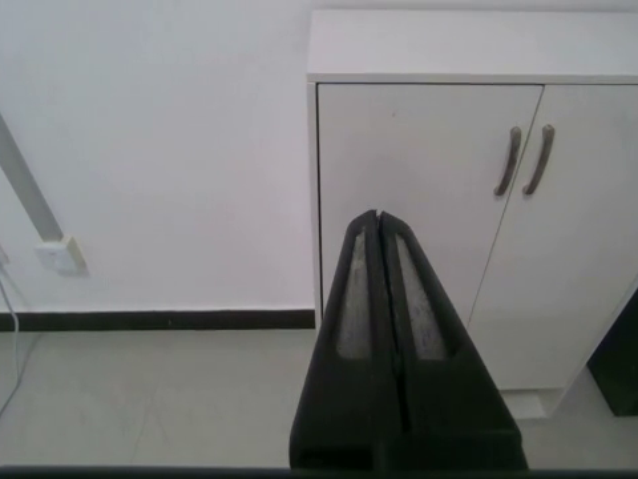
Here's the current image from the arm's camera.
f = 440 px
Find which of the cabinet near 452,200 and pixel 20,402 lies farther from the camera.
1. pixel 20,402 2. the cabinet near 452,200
1. pixel 20,402
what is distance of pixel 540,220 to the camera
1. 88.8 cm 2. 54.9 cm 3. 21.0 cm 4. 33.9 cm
2. 54.9 cm
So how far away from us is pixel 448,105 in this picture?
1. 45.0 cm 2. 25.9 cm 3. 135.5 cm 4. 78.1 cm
1. 45.0 cm
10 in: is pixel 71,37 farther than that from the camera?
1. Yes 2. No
1. Yes
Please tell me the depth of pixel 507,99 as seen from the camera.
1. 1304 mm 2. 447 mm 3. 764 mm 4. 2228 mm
2. 447 mm
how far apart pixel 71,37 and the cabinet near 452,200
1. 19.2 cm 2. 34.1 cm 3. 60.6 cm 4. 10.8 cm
3. 60.6 cm
